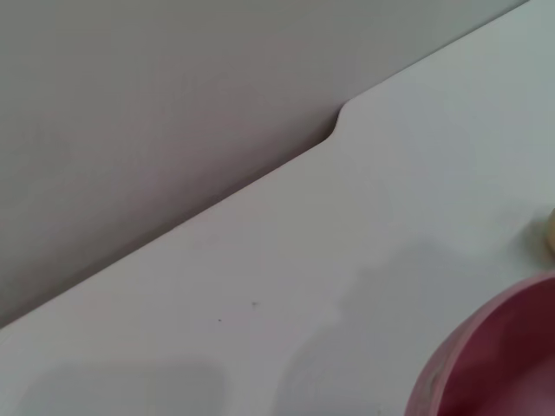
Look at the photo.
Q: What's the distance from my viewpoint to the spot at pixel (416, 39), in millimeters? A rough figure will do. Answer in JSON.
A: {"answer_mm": 492}
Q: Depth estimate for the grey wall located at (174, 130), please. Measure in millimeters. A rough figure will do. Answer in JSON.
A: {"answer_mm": 339}
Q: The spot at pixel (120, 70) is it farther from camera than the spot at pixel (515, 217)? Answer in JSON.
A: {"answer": false}
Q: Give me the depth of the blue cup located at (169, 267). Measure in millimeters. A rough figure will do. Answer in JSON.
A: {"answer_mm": null}
